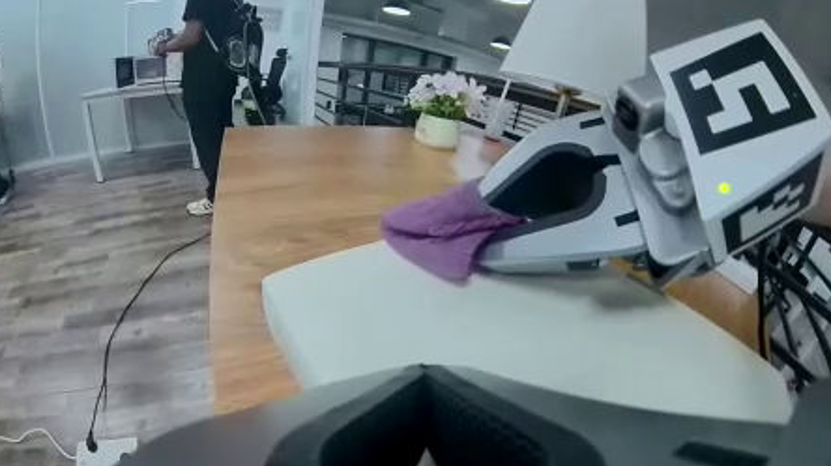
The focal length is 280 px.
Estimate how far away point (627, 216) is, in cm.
12.6
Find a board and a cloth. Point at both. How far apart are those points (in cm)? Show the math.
Board: at (538, 320), depth ≈ 14.7 cm
Cloth: at (453, 236), depth ≈ 16.2 cm
Gap in the image plane ≈ 6.6 cm
Depth gap = 16.2 - 14.7 = 1.5 cm
Straight-line distance = √(gap in the image plane² + depth gap²) = √(6.6² + 1.5²) = 6.8 cm
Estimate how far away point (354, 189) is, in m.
0.40
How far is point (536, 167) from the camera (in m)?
0.17
